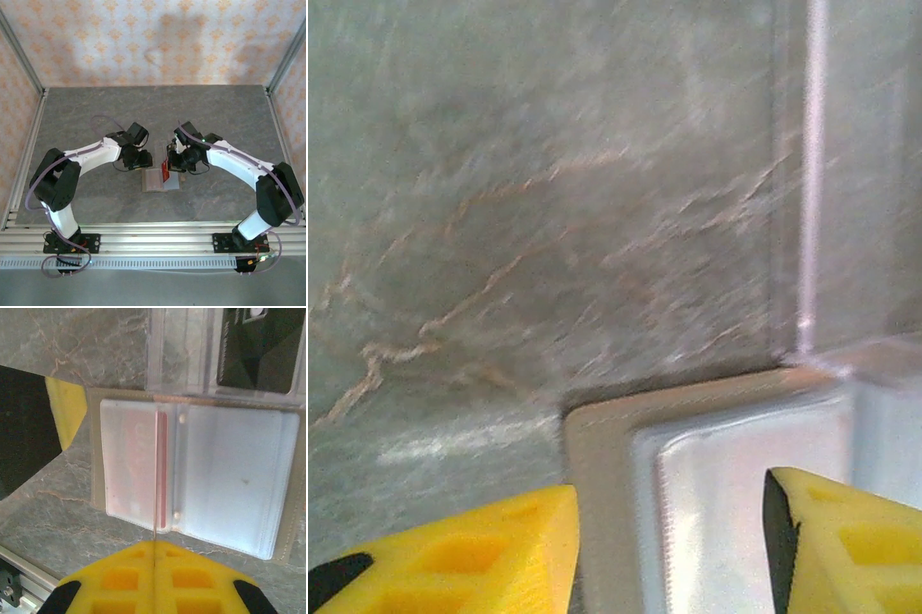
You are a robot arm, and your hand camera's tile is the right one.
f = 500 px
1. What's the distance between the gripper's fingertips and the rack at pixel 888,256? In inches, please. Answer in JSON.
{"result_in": 3.7}
